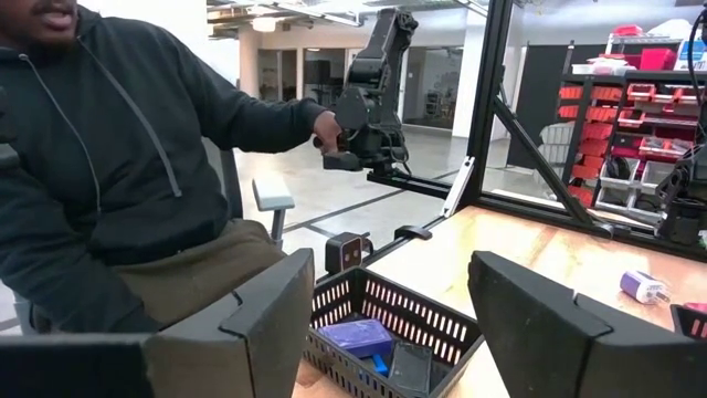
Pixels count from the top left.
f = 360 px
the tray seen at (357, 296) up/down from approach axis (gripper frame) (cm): down: 17.7
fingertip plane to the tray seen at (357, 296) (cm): 23.1
